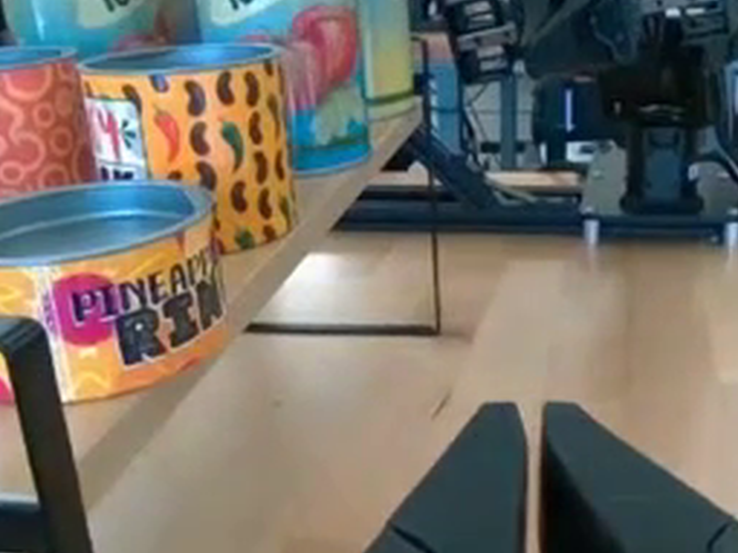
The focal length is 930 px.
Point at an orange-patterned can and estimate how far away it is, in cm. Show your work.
Location: (186, 105)
Edges: (96, 156), (286, 143)
Size in the image = √((286 − 96)² + (156 − 143)²) = 190 px
True size ≈ 5.9 cm
Distance from the camera = focal length × true size ÷ size in the image = 930 × 5.9 ÷ 190 = 28.9 cm
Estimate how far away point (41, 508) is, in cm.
17.2
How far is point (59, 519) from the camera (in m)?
0.174
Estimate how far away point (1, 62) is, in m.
0.310
